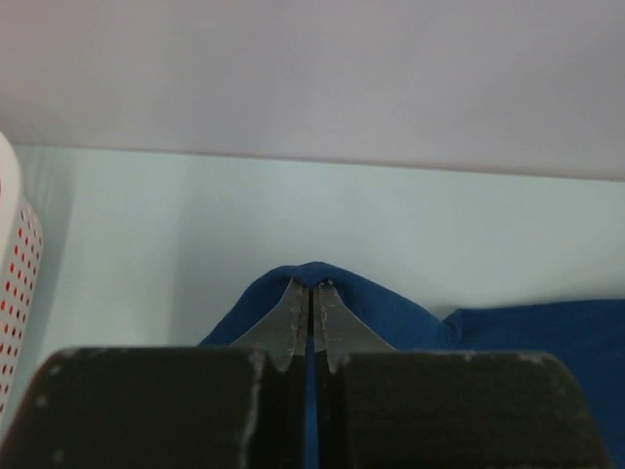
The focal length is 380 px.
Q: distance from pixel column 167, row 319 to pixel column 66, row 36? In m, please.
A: About 0.198 meters.
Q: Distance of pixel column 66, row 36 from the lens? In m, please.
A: About 0.231 meters.
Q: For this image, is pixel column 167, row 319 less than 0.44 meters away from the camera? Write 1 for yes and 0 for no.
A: 1
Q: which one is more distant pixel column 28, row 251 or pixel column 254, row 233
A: Pixel column 254, row 233.
